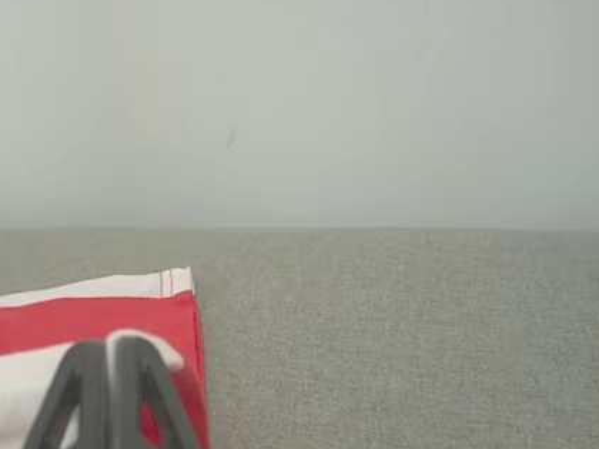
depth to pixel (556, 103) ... 54.8 cm
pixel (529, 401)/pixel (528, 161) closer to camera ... pixel (529, 401)
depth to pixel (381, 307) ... 35.5 cm
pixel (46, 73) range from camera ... 58.0 cm
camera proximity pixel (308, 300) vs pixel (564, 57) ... pixel (308, 300)
